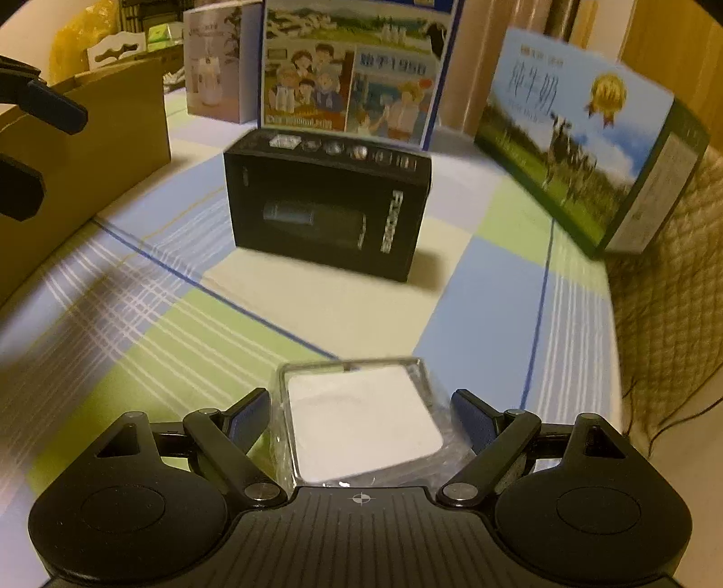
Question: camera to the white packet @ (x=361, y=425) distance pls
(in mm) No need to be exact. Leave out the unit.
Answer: 117

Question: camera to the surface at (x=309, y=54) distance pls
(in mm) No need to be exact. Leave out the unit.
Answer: 307

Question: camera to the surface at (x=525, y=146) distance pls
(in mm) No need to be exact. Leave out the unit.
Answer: 351

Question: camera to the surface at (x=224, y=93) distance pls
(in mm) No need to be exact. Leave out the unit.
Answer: 371

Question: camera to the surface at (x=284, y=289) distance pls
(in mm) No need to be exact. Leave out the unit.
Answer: 216

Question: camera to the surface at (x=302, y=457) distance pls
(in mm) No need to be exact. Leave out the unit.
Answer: 106

